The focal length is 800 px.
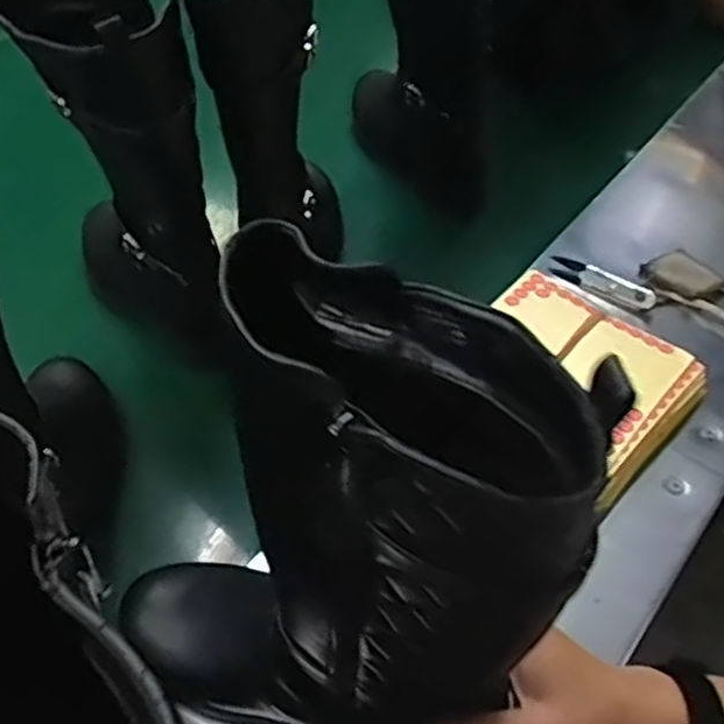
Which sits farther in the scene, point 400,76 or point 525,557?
point 400,76

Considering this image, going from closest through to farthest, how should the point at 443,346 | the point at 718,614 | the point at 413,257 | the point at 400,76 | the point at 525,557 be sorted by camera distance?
the point at 525,557
the point at 443,346
the point at 400,76
the point at 413,257
the point at 718,614

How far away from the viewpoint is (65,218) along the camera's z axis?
1.27 meters

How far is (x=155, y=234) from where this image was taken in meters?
0.63

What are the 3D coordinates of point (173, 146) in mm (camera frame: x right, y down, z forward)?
(-127, -145, 539)

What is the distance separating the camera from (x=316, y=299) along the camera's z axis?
0.998 feet

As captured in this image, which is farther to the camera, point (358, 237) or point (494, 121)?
point (358, 237)

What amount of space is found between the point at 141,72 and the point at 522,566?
0.39 metres

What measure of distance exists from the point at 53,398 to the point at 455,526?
0.48 meters

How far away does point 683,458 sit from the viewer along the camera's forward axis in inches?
24.71

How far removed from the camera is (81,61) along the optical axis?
469 mm

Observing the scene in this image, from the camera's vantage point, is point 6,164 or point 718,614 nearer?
point 6,164

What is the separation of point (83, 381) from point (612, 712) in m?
0.47

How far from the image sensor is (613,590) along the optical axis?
1.835 ft

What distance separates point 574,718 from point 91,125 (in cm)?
44.8

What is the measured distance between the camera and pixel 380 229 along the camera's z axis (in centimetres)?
99.8

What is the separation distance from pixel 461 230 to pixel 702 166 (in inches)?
53.78

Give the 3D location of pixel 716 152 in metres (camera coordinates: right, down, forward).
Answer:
(0.669, -0.397, 1.507)

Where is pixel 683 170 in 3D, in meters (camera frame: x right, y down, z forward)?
(0.831, -0.494, 2.060)

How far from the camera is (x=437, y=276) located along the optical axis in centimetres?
102.2

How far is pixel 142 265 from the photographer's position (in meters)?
0.65

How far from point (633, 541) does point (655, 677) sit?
173mm

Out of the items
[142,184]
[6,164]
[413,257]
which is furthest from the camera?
[6,164]
